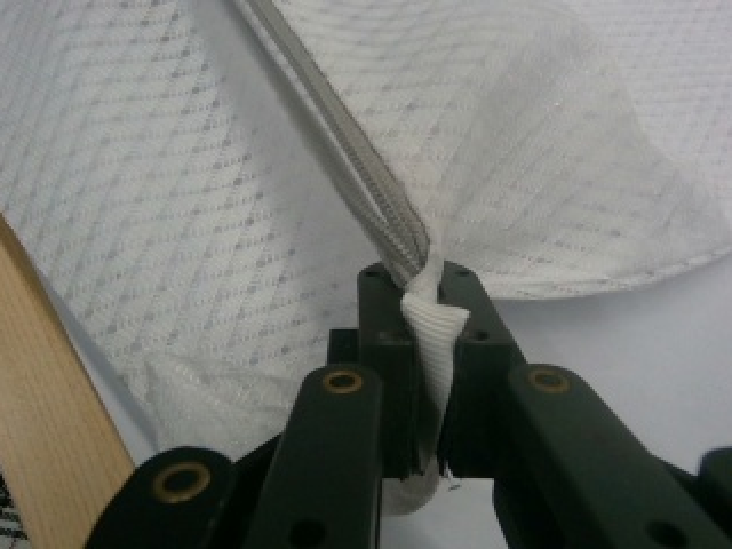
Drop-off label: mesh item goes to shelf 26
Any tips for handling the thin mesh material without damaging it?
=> Grip it gently along a seam or edge and move slowly so the mesh doesn't snag or stretch.
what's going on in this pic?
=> A dark gripper is pinching the end of a grey zip-like strip on a white mesh fabric item, with a strip of light wood at the left edge.
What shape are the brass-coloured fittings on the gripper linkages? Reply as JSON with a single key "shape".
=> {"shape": "ring"}
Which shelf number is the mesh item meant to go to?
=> Shelf 26
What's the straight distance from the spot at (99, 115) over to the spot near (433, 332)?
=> Approximately 13.8 cm.
